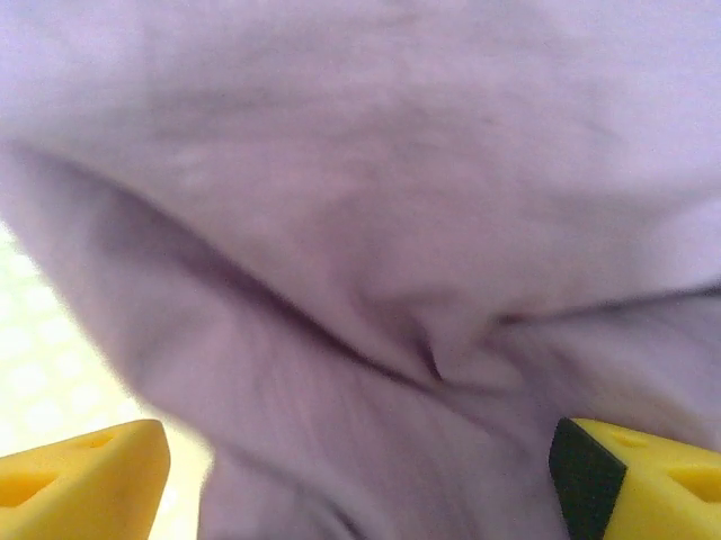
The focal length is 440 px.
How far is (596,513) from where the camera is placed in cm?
7.9

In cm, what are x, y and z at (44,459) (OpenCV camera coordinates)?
(-5.3, 3.1, 7.3)

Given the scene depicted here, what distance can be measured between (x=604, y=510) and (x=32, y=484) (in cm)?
9.6

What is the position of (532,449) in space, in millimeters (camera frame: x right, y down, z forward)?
(38, 39, 98)

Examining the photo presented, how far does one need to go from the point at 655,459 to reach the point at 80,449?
9.8 cm

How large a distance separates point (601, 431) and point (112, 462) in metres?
0.09

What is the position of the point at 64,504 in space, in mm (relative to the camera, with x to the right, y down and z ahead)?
(-43, 33, 63)

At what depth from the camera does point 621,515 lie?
72mm

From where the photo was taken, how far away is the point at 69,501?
2.53 inches

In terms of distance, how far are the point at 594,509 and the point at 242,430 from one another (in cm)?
7.0

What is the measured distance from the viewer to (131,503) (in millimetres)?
81

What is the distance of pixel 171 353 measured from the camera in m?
0.10

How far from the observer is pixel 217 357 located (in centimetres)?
9.8

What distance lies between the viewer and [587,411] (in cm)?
9.2

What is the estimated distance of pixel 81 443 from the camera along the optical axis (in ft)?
0.26

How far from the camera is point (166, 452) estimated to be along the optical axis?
9.5 centimetres
